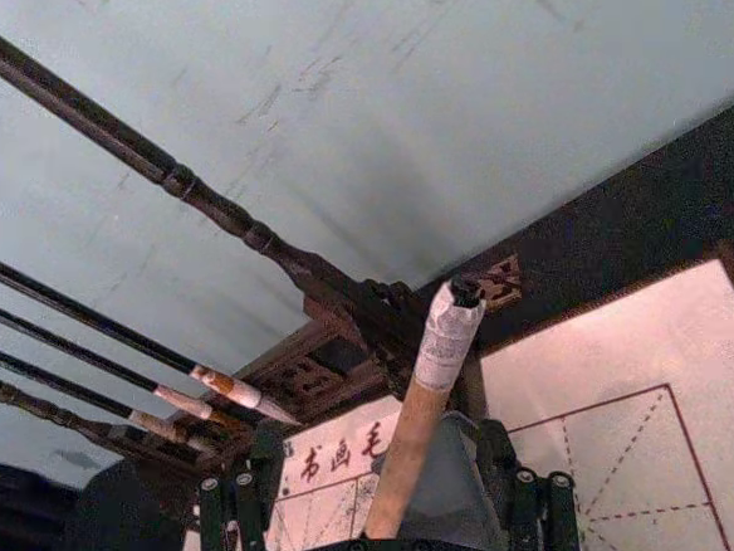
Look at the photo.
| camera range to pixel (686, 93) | 27.5 cm. |
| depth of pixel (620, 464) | 21.3 cm. |
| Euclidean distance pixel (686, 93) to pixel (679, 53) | 2.6 cm. |
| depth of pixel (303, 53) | 27.4 cm. |
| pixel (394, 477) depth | 17.3 cm. |
